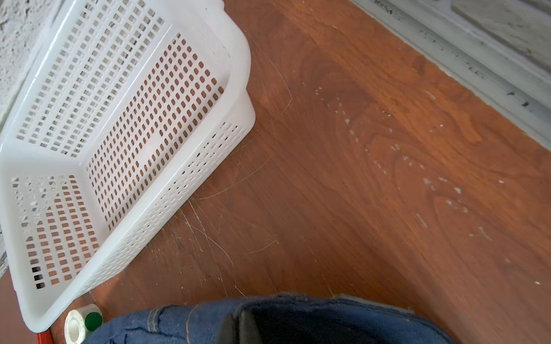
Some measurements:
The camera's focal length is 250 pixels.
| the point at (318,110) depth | 25.1 cm |
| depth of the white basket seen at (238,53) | 16.2 cm |
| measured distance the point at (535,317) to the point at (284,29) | 29.1 cm |
